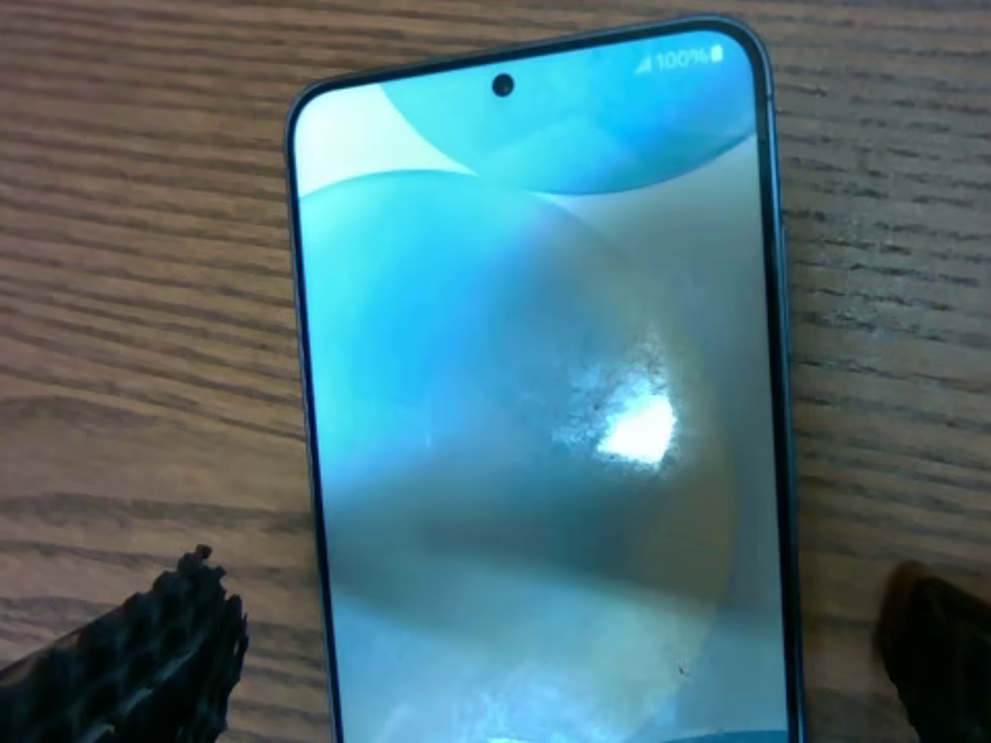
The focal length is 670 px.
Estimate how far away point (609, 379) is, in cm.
9.7
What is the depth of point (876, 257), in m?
0.098
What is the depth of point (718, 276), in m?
0.094
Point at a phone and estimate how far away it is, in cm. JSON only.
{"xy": [534, 216], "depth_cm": 9.8}
